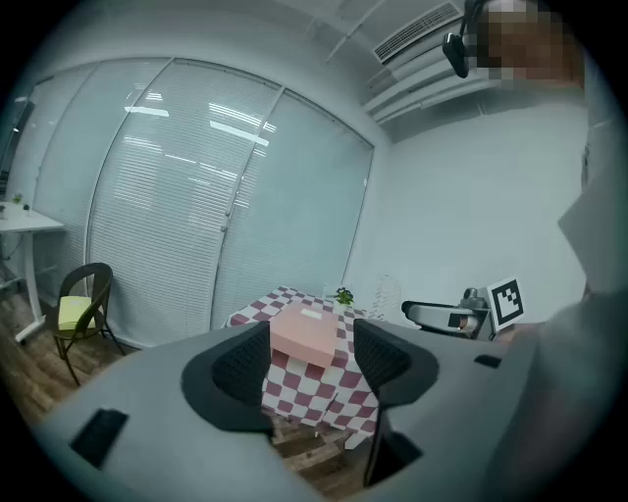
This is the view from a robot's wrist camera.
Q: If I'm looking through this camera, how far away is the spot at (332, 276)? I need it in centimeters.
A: About 132.9 centimeters
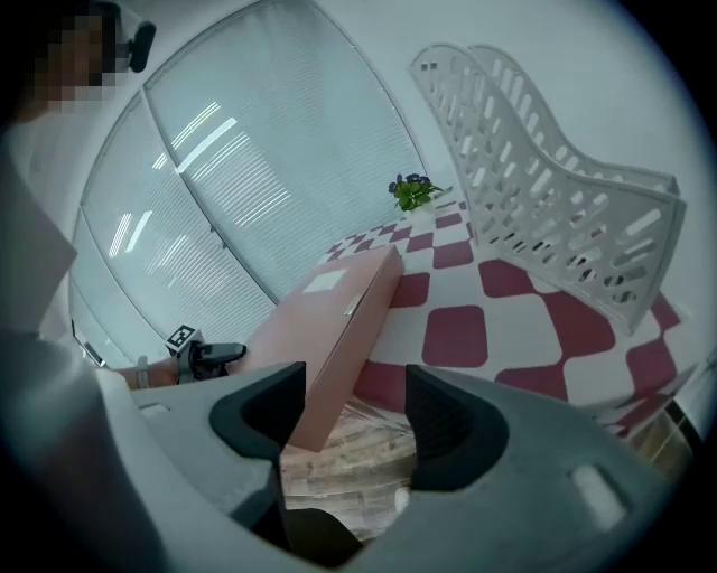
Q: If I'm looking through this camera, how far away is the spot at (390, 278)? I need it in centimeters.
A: About 27.0 centimeters
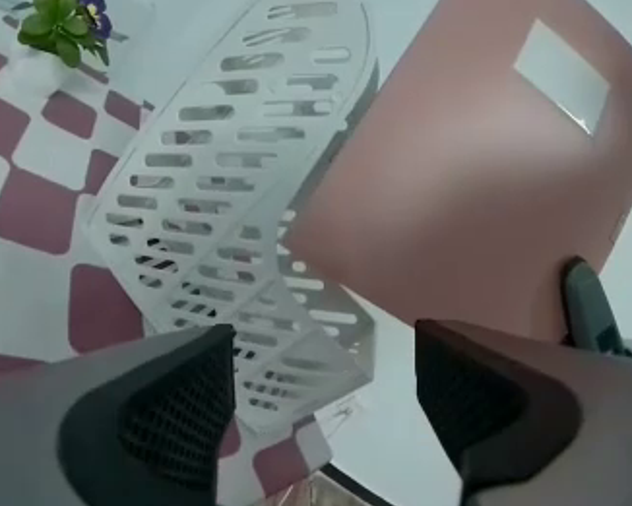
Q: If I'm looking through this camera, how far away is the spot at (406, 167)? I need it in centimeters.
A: About 17.6 centimeters
